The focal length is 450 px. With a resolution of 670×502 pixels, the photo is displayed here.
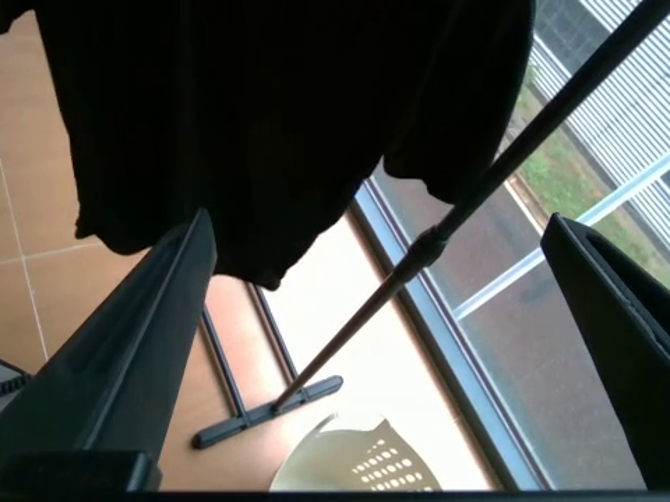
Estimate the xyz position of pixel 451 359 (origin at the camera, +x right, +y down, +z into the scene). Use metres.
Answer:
(0.334, 0.312, 1.289)

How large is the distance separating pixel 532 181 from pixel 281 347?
755mm

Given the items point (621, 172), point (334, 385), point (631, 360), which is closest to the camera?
point (631, 360)

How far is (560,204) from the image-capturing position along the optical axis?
104.2 centimetres

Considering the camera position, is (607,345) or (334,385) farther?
(334,385)

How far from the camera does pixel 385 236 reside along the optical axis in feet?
4.609

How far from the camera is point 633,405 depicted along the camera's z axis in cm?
12.6

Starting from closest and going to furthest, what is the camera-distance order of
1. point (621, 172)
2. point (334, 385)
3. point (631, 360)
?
point (631, 360) → point (621, 172) → point (334, 385)

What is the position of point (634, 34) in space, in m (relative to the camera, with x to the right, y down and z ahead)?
(0.235, -0.170, 0.344)

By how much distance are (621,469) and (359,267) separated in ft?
2.868

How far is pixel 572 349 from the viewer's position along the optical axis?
1150 millimetres

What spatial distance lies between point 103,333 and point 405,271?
57.2cm

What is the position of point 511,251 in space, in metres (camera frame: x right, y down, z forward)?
(0.478, 0.002, 1.211)

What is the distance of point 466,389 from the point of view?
49.45 inches

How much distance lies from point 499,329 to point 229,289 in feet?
2.602

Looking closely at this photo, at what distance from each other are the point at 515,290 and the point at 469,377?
28.3 cm

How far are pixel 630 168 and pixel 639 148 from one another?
43 millimetres

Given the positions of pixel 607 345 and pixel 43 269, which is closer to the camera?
pixel 607 345

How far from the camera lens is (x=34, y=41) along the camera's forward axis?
1.408 meters

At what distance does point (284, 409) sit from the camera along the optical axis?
1099mm

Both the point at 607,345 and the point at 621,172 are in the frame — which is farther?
the point at 621,172

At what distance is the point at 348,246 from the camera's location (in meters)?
1.388

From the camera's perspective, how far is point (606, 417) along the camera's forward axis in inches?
44.26
